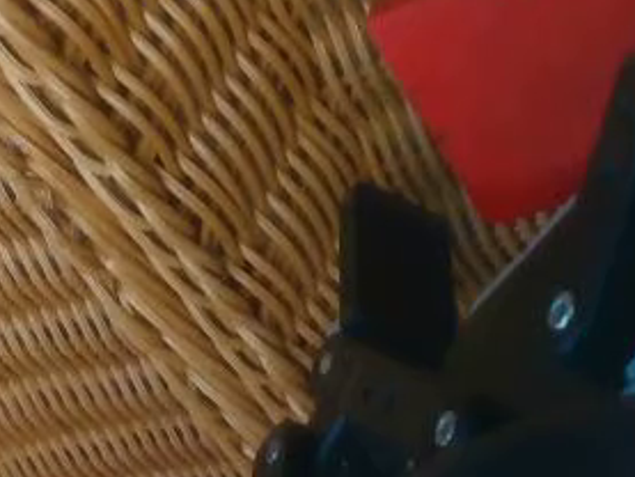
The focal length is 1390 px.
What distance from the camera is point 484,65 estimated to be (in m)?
0.246

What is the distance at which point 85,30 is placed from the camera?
0.284m

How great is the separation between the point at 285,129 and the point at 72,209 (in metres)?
0.053

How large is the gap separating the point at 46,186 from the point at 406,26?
0.095 meters

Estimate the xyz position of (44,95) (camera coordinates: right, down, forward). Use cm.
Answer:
(-5.5, -2.9, 28.5)

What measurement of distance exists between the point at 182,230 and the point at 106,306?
2.9 centimetres

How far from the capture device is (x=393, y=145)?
0.333m

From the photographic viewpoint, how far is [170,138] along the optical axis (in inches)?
11.74

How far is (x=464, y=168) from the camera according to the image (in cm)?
26.3

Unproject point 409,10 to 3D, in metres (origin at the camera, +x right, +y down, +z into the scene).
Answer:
(0.016, -0.040, 0.244)

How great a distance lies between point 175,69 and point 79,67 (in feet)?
0.073

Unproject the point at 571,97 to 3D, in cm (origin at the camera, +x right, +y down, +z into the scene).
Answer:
(4.5, -2.5, 24.5)

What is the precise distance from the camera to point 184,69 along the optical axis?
0.982 feet

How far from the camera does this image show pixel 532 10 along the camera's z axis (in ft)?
0.775

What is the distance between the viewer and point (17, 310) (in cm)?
41.5

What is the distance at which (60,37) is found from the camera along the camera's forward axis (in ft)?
0.919

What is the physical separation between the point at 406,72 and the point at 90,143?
0.073m
